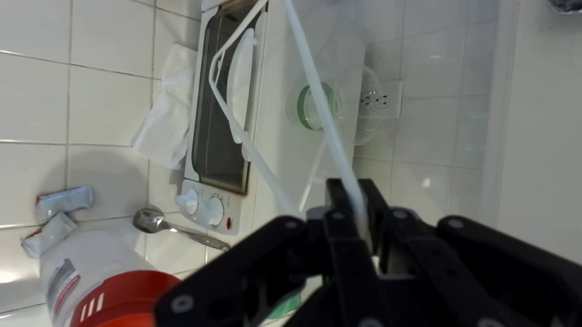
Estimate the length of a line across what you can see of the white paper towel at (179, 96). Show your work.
Physical span ≈ 18.6 cm
Endpoints: (153, 161), (196, 58)
Span in pixels = √((196 − 153)² + (161 − 58)²) = 112 px
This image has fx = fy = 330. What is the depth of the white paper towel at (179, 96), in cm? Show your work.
Depth = focal length × physical span ÷ span in pixels = 330 × 18.6 ÷ 112 = 54.8 cm
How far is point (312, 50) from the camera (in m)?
0.484
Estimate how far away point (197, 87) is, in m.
0.547
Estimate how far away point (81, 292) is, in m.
0.330
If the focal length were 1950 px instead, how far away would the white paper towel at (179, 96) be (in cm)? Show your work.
Depth = focal length × physical span ÷ span in pixels = 1950 × 18.6 ÷ 112 = 323.8 cm
